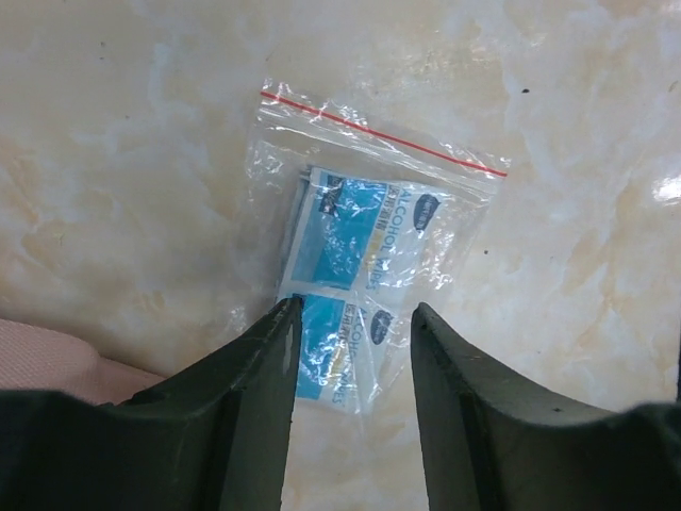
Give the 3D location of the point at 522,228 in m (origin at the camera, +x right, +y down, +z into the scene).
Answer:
(0.072, -0.011, 0.180)

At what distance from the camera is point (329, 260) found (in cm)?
16.9

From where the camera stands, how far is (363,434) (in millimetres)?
213

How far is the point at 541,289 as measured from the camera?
191 mm

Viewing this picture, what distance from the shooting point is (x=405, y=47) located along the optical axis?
6.02 inches

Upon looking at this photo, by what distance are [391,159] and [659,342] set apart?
15.4 centimetres

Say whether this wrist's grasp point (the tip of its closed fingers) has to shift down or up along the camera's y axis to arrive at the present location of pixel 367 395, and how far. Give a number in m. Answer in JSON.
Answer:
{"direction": "down", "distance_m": 0.042}

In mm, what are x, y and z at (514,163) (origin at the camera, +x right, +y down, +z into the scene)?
(65, -35, 170)

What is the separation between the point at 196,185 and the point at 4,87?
2.59 inches

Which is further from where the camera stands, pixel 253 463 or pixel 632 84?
pixel 632 84

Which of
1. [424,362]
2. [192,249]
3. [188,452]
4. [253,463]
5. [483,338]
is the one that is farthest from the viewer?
[483,338]

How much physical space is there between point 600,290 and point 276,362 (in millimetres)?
157

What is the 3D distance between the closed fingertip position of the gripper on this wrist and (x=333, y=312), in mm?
29

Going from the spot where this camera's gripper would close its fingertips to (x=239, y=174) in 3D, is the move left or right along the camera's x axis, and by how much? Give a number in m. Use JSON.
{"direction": "left", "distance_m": 0.040}

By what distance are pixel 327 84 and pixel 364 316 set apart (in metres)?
0.087

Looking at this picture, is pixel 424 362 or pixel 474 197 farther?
pixel 474 197

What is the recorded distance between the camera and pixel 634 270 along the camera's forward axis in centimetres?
19.1

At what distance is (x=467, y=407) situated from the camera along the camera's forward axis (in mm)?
72

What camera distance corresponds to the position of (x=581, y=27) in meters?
0.154

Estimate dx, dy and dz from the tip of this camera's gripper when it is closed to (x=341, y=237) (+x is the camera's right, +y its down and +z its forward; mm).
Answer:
(-4, -26, 16)

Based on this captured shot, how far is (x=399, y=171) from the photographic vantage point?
6.63 inches

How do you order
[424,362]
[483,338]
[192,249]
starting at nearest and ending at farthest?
1. [424,362]
2. [192,249]
3. [483,338]

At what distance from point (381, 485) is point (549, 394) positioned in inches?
6.86

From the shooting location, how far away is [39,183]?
0.161 m

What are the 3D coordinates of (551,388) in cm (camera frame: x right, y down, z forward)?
(9.9, 6.2, 21.1)

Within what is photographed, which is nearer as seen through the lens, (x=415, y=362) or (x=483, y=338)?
(x=415, y=362)

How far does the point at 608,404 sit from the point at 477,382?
0.586 ft
